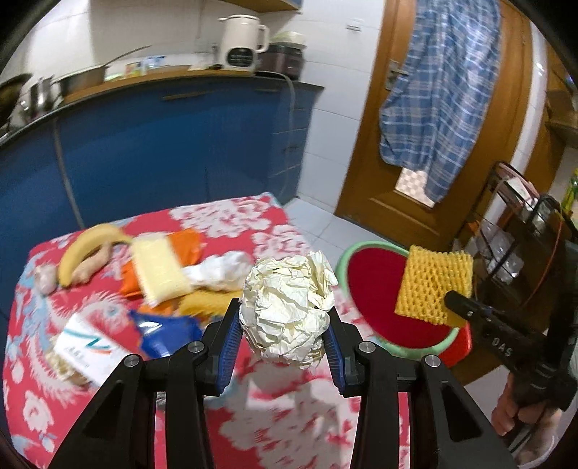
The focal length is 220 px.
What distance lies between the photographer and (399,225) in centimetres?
123.7

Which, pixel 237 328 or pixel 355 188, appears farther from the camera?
pixel 355 188

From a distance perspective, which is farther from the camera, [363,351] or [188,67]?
[188,67]

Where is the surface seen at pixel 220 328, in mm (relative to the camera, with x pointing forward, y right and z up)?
(86, -26, -34)

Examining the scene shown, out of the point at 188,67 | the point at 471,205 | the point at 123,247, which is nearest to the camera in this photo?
the point at 123,247

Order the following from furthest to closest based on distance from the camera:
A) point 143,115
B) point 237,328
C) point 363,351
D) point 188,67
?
1. point 188,67
2. point 143,115
3. point 237,328
4. point 363,351

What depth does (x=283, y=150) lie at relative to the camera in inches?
42.77

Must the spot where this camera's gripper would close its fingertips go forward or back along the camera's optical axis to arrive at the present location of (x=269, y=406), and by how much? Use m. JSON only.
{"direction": "forward", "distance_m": 0.044}

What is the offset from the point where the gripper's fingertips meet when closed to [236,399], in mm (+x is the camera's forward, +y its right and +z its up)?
(44, -46, -112)

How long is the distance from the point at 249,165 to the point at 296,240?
2.217 ft

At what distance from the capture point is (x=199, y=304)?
20.7 centimetres

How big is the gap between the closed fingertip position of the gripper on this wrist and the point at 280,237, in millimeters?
237

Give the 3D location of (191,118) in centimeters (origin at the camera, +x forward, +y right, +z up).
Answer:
(55.1, -27.9, 38.9)

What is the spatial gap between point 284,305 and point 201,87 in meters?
0.69

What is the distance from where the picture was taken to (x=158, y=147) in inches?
20.11

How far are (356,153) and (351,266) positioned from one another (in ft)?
3.27

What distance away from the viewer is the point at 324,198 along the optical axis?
4.722 feet

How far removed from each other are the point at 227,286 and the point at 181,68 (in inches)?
33.80

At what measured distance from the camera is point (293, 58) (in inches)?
34.39

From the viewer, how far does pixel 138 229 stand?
1.076 ft

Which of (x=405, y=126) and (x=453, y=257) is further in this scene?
(x=405, y=126)

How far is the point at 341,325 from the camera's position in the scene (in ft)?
0.29

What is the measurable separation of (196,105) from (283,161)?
666mm

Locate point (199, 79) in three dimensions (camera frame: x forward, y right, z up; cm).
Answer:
(48.0, -24.7, 48.9)

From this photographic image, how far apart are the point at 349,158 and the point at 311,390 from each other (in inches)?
49.49

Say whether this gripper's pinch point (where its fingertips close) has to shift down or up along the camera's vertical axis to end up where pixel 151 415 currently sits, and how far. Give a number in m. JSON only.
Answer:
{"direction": "down", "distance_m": 0.023}

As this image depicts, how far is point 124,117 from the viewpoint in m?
0.37
